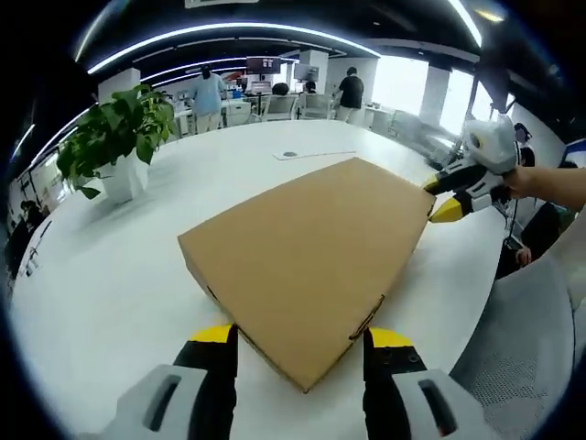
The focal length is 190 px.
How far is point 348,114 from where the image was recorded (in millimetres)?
2955

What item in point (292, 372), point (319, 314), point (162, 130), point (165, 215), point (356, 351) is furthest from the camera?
point (162, 130)

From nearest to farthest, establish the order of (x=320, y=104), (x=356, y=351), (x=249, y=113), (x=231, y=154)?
1. (x=356, y=351)
2. (x=231, y=154)
3. (x=249, y=113)
4. (x=320, y=104)

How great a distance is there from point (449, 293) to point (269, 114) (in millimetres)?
2587

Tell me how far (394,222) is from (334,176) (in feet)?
0.30

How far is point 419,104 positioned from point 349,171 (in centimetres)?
495.8

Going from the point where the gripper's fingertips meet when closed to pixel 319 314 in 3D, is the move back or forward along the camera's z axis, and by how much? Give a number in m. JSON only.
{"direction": "back", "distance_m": 0.021}

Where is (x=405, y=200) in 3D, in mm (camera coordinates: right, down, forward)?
(128, -48, 212)

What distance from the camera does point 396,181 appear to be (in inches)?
9.75

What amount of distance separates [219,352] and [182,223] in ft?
0.95

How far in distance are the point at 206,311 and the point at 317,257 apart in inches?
5.93

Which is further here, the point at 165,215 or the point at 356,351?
the point at 165,215

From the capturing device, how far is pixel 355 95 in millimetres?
2640

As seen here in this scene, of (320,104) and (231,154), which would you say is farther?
(320,104)

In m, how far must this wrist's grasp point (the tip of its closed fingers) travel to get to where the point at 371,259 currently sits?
0.06

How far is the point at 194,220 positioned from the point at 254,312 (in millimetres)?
266

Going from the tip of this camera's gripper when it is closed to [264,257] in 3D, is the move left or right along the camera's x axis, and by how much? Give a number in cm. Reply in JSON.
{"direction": "left", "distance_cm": 2.3}

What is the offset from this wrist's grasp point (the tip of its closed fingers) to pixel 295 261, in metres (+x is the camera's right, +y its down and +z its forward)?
(-0.002, -0.036, 0.004)

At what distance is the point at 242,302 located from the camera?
0.10m

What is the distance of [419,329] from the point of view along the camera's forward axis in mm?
185

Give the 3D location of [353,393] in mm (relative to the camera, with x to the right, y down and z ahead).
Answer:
(50, 149, 138)

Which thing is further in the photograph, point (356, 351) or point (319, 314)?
point (356, 351)

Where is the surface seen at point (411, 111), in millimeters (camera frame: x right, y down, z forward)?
(2583, -3022, 3272)

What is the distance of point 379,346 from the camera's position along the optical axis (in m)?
0.08

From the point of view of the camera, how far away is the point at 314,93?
2.52 m

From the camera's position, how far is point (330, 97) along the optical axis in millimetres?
2581

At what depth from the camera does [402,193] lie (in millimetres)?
225
